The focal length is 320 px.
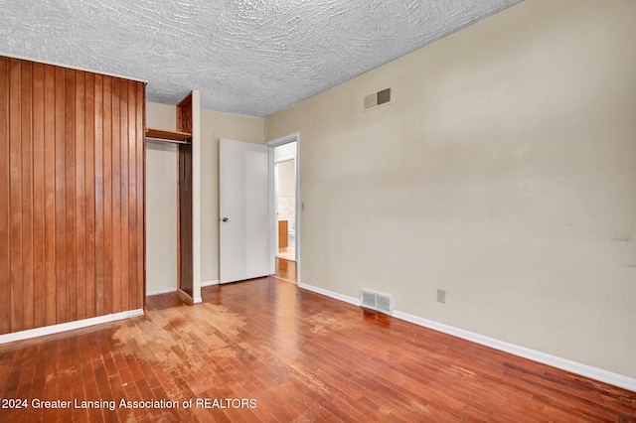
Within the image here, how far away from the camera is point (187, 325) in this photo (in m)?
3.19

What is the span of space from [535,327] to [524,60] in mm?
2029

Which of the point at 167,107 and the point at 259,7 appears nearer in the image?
the point at 259,7

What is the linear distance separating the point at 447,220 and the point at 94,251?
3534 millimetres

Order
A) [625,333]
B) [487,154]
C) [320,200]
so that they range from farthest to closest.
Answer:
[320,200]
[487,154]
[625,333]

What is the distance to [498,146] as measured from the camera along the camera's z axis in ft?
8.37

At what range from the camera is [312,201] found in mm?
4445

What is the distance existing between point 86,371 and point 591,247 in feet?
12.0

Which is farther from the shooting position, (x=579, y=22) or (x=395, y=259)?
(x=395, y=259)

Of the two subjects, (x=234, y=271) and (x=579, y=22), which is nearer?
(x=579, y=22)

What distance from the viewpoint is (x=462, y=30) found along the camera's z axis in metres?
2.74

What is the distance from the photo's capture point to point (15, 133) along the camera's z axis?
290cm

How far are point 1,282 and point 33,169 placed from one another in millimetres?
1062

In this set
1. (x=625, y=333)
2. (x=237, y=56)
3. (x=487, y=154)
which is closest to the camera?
(x=625, y=333)

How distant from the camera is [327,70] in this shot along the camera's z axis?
347 cm

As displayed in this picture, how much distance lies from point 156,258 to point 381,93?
3659 mm

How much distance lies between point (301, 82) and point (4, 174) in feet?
10.1

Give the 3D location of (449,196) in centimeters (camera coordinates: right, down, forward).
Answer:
(120, -14, 287)

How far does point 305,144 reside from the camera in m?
4.52

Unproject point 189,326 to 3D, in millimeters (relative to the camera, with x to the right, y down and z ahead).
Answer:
(-1290, 1150, 3158)

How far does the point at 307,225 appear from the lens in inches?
178

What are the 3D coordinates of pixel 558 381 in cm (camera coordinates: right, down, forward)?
(161, 114, 210)

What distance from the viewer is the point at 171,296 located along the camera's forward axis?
4.27 meters
